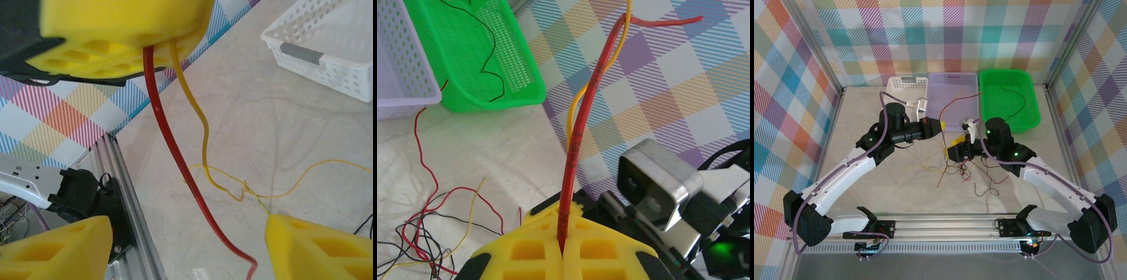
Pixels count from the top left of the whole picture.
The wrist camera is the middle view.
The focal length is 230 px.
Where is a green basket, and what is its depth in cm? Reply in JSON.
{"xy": [470, 102], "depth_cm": 37.0}
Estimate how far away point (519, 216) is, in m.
0.477
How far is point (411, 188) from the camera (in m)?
0.336
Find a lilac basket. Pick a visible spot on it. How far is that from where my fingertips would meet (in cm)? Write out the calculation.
Where the fingertips would meet: at (561, 227), depth ≈ 9.3 cm
Lilac basket: at (406, 90), depth ≈ 37.0 cm
Ahead = object depth - fingertip depth = 37.0 - 9.3 = 27.7 cm
Right of the fingertips ≈ -25.2 cm
Down from the fingertips ≈ -11.7 cm
Total distance = √(ahead² + right² + down²) = √(27.7² + (-25.2)² + (-11.7)²) = 39.2 cm
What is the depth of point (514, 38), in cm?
57.6
